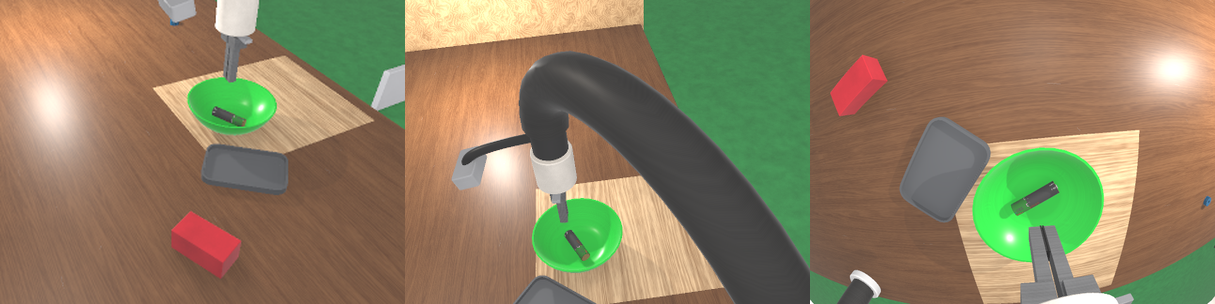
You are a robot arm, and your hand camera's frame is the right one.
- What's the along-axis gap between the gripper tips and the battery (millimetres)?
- Approximately 79 mm.
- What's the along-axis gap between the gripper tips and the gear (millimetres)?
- Approximately 94 mm.
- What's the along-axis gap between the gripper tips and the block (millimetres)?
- Approximately 62 mm.
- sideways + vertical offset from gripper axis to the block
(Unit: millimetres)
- Left by 225 mm; up by 148 mm.
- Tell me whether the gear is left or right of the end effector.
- Right.
